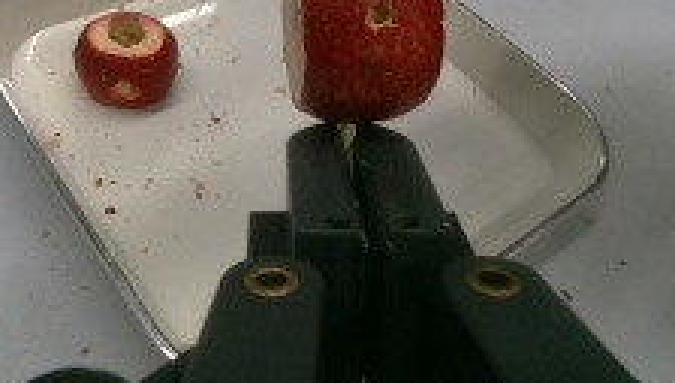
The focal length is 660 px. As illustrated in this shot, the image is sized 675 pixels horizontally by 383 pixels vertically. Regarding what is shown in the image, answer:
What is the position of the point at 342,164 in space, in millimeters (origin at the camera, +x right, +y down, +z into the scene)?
(0, -4, 90)

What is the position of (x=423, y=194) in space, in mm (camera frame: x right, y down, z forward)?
(10, 0, 82)

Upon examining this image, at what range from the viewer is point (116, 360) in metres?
0.146

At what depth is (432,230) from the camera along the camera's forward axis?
7.5cm

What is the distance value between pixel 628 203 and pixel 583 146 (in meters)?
0.026

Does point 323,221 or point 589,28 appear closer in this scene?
point 323,221

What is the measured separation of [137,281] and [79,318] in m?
0.015

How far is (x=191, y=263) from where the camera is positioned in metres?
0.161

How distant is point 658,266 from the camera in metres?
0.203

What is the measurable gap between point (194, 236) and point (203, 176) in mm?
19

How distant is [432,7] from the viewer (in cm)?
8.5

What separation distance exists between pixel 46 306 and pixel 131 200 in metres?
0.034

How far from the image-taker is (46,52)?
0.191m

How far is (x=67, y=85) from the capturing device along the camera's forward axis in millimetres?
186

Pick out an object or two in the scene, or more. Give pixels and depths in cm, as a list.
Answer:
- metal tray [91,230]: 14.1 cm

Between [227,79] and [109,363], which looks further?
[227,79]

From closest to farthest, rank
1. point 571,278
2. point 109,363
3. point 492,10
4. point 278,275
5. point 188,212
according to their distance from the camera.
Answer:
point 278,275, point 109,363, point 188,212, point 571,278, point 492,10

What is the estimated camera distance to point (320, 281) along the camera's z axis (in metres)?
0.070
